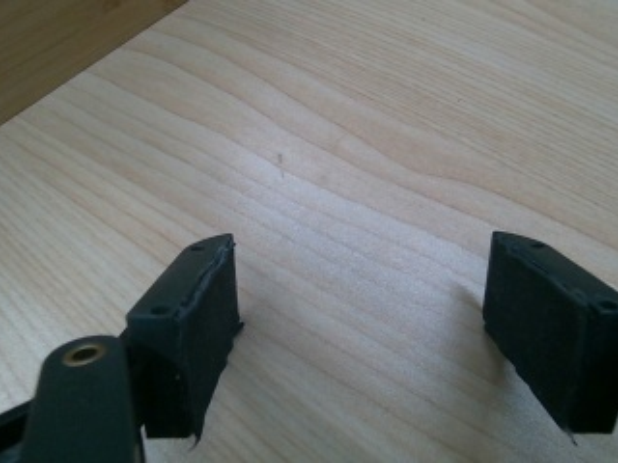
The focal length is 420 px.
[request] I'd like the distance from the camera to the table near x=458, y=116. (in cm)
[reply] The depth is 14.0 cm.
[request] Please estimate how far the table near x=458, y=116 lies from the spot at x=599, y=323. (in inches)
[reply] Roughly 3.8 in in a straight line.
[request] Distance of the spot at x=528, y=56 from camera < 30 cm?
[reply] Yes
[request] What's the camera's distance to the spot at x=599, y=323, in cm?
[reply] Around 6.1 cm.
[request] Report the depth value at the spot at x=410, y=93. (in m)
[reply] It's 0.146 m away.
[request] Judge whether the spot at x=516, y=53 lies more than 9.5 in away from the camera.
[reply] No
